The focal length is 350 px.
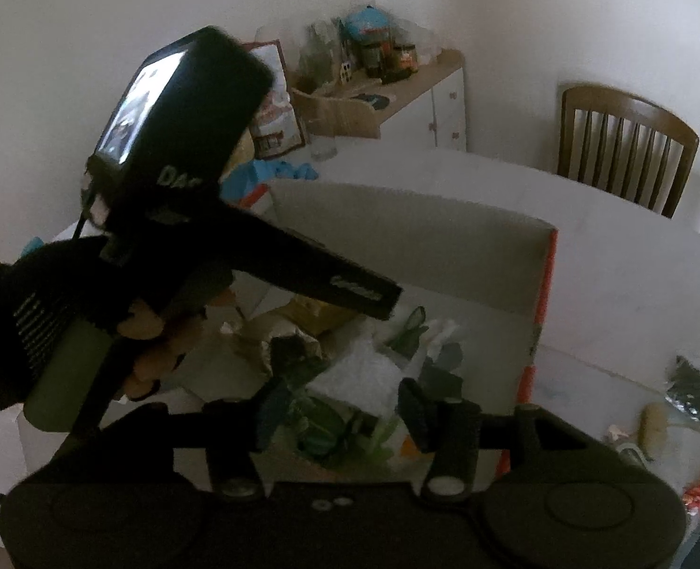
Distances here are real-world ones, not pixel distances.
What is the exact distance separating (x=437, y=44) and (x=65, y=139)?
99.6 centimetres

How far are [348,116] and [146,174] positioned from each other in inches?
23.68

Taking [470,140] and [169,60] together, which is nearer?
[169,60]

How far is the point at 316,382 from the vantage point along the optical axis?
0.220 metres

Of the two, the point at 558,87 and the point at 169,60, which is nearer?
the point at 169,60

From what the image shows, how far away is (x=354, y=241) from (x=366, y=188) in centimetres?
6.4

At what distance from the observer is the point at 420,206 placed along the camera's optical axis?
277mm

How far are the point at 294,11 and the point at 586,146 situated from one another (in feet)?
2.959

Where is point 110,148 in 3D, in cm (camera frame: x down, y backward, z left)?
(-5.2, -10.2, 8.9)

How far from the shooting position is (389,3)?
87.0cm

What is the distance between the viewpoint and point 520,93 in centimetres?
88.7

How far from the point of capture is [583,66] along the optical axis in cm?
69.9

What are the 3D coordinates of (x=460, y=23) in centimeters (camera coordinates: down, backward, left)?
(-80.6, -82.2, -34.0)

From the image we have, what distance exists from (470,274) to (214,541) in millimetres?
289

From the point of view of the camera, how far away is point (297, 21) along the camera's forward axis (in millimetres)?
682

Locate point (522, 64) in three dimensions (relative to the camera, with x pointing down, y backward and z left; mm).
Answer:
(-671, -814, -521)

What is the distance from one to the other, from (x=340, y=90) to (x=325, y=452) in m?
0.838

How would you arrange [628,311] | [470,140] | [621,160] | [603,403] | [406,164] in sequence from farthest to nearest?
[470,140]
[621,160]
[406,164]
[628,311]
[603,403]

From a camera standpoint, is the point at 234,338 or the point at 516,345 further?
the point at 234,338

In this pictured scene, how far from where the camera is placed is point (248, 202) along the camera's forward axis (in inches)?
12.79

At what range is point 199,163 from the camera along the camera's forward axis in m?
0.102

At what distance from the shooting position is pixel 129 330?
0.112m

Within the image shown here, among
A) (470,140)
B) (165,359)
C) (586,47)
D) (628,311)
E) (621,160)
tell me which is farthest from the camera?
(470,140)
